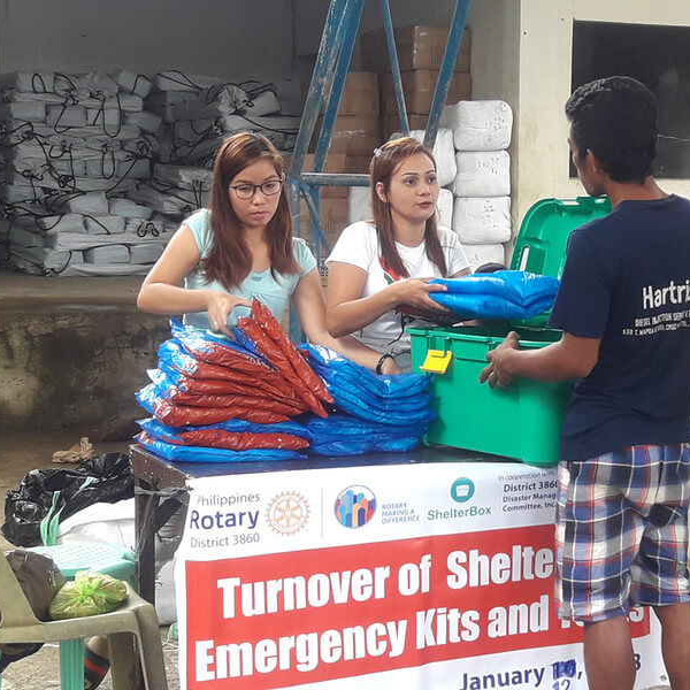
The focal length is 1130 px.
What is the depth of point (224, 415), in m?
2.59
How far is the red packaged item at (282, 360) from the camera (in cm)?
265.2
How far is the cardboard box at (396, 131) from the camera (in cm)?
728.1
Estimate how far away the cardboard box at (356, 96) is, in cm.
723.8
